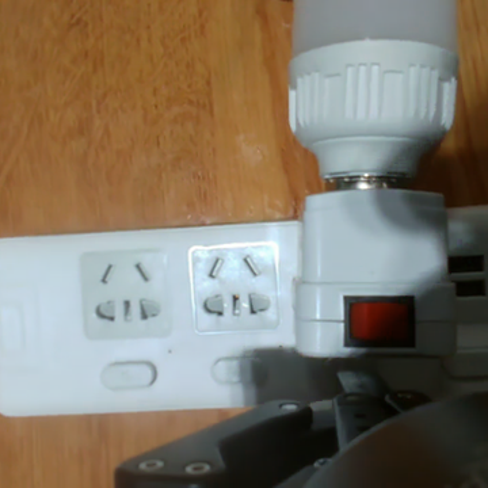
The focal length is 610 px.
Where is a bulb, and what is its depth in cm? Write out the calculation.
Position in the image: (376, 60)
Endpoints: (290, 90), (456, 90)
Size in pixels = 456 − 290 = 166 px
Physical size ≈ 4.6 cm
Depth = focal length × physical size ÷ size in pixels = 610 × 4.6 ÷ 166 = 16.9 cm
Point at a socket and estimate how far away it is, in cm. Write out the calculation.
Position in the image: (235, 269)
Endpoints: (232, 244), (236, 331)
Size in pixels = √((236 − 232)² + (331 − 244)²) = 87 px
Physical size ≈ 3.3 cm
Depth = focal length × physical size ÷ size in pixels = 610 × 3.3 ÷ 87 = 23.1 cm
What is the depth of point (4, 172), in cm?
27.1
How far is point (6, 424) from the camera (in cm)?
27.1
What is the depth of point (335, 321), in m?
0.164
